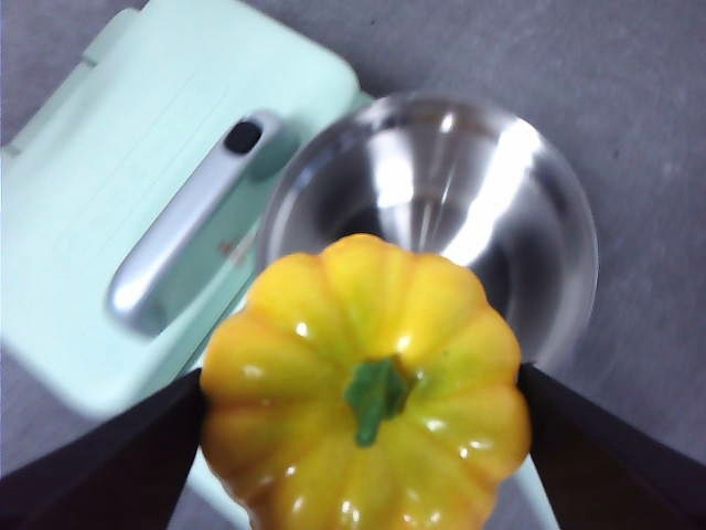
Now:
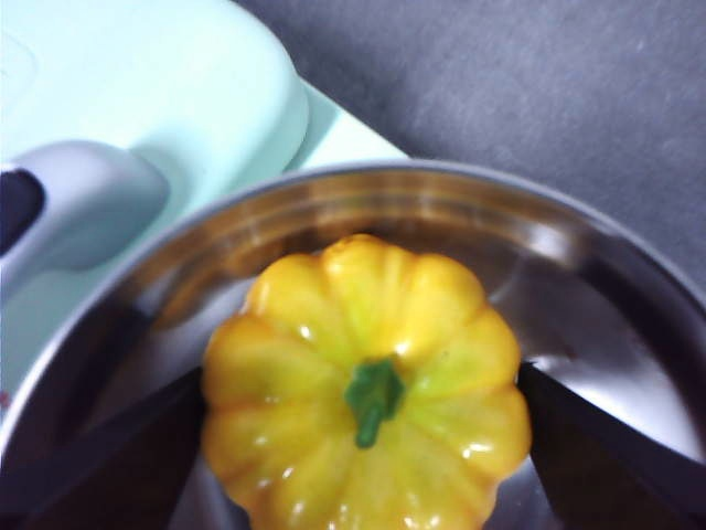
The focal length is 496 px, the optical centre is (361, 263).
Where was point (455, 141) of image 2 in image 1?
hidden
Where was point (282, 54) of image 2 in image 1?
[350, 80]
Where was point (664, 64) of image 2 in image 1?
[571, 80]
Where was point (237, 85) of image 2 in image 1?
[330, 95]
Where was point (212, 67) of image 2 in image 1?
[317, 87]
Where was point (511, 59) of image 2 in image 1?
[476, 84]
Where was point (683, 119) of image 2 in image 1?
[586, 111]
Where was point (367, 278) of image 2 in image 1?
moved
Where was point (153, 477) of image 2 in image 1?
on the gripper
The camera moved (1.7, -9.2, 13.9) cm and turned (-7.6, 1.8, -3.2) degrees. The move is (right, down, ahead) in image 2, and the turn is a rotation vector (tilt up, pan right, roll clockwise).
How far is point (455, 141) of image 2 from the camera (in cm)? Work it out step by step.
Match in image 1: hidden, so can't triangulate
Estimated depth ≈ 24.5 cm
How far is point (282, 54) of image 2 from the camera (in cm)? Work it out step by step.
Match in image 1: (350, 80)
Lens distortion: small
With the camera's turn undone = (350, 80) rotated by (7.6, -1.8, 3.2) degrees = (346, 0)
Shift in x = 346 − 282 = 64 px
Pixels from centre = 346 − 361 = -15 px
Depth = (focal length × move right − pixels from centre × move ahead) ÷ shift = (496 × 1.7 − (-15) × 13.9) ÷ 64 = (843.2 − (-208.5)) ÷ 64 = 1051.7 ÷ 64 = 16.4 cm
